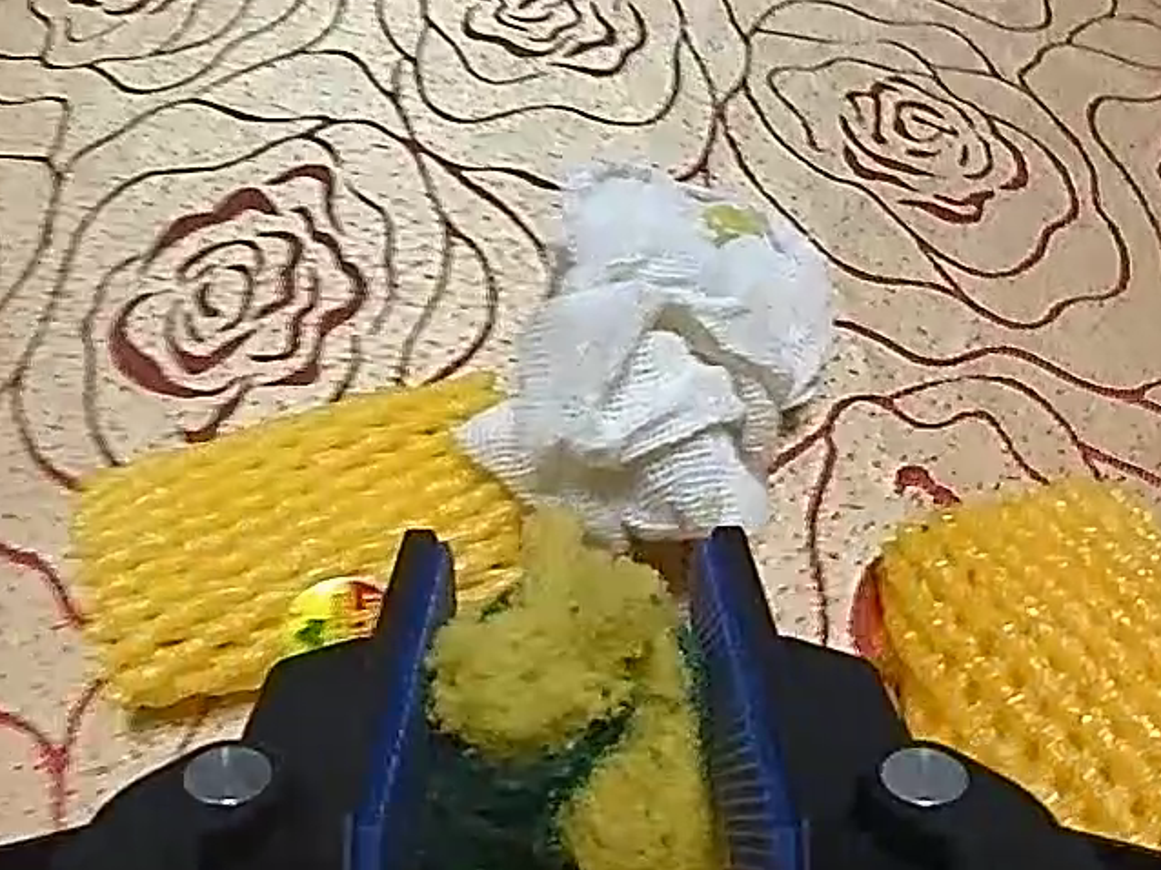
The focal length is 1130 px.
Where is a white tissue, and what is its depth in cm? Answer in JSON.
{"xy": [668, 354], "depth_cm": 15.9}
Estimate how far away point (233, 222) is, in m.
0.248
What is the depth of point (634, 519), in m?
0.158
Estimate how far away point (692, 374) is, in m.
0.157
